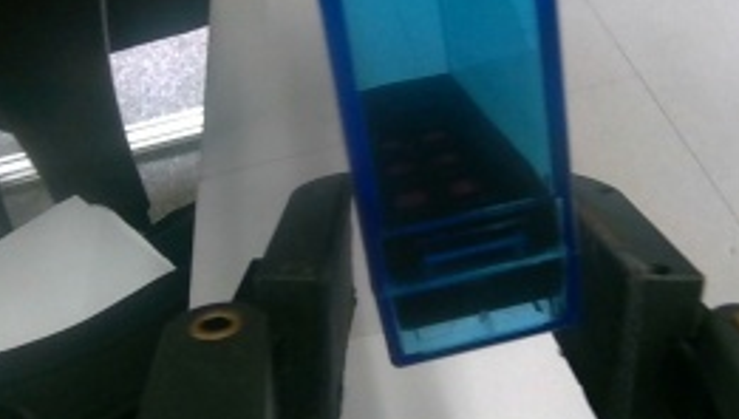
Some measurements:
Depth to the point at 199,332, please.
69 millimetres
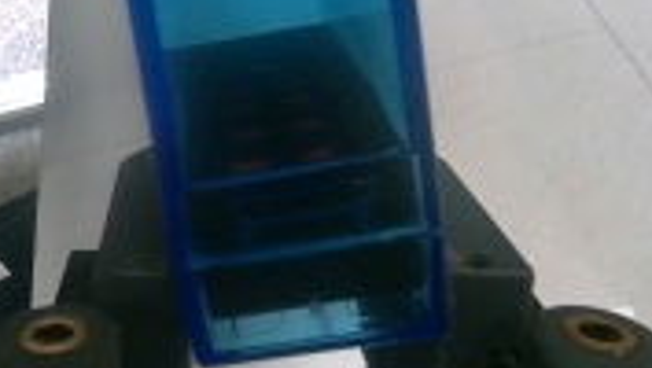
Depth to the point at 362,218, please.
77 millimetres
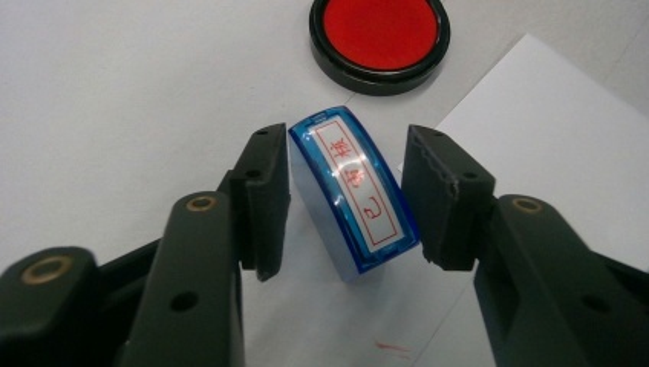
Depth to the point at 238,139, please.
151 millimetres
